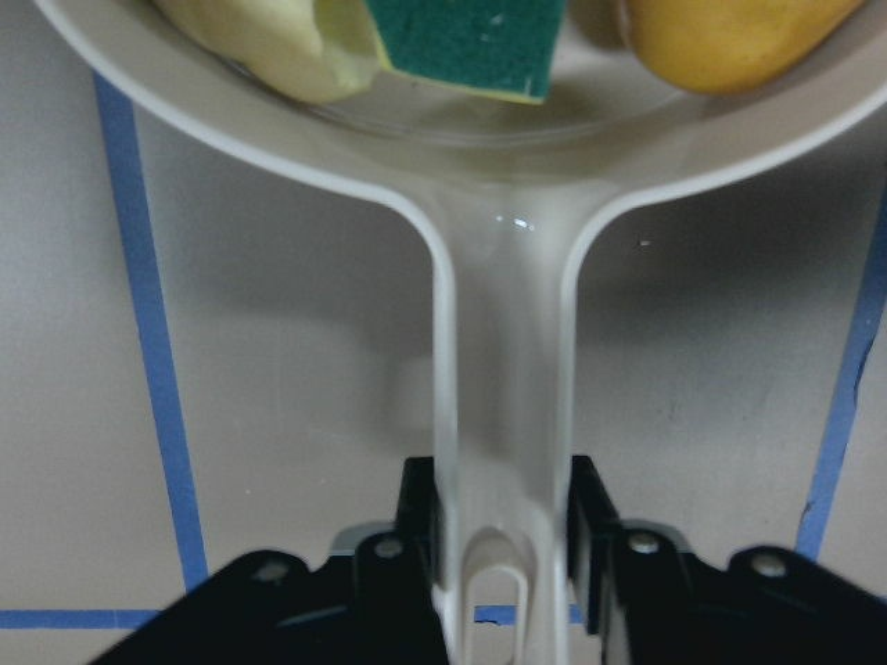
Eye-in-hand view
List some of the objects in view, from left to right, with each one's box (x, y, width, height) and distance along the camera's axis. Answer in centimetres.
pale yellow plastic fruit: [154, 0, 224, 103], 15.5 cm
green yellow sponge: [365, 0, 200, 103], 12.7 cm
pale yellow plastic fruit: [618, 0, 247, 94], 14.8 cm

